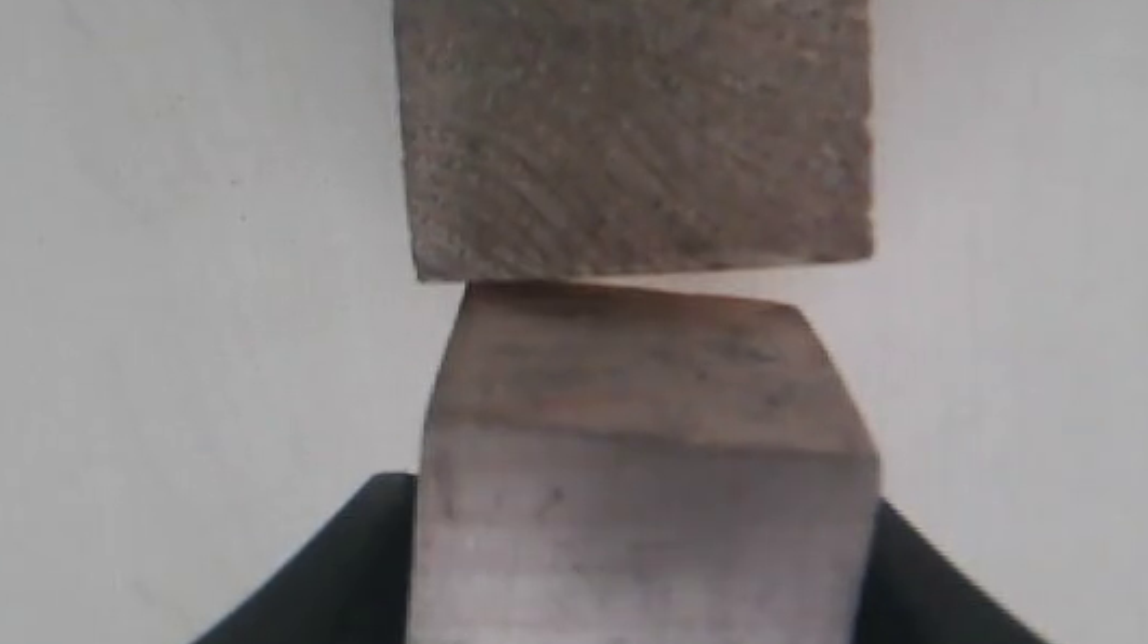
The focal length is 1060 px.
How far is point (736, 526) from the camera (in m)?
0.088
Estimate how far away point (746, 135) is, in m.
0.102
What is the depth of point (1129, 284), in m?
0.152
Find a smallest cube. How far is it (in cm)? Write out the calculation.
Position in the image: (636, 578)
Edge pixels: (412, 543), (861, 576)
Apparent size = √((861 − 412)² + (576 − 543)²) = 450 px
Actual size ≈ 3.8 cm
Depth = focal length × actual size / apparent size = 1060 × 3.8 / 450 = 9.0 cm
